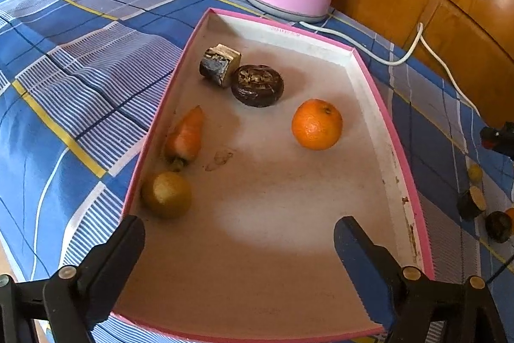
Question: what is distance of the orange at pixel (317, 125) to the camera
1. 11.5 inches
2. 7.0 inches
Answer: 2

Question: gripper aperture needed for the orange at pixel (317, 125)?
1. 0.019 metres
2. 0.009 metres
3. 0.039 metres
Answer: 3

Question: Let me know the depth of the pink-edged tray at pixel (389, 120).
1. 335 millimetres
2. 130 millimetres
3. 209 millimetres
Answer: 3

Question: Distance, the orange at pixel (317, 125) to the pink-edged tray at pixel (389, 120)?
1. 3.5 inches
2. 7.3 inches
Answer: 1

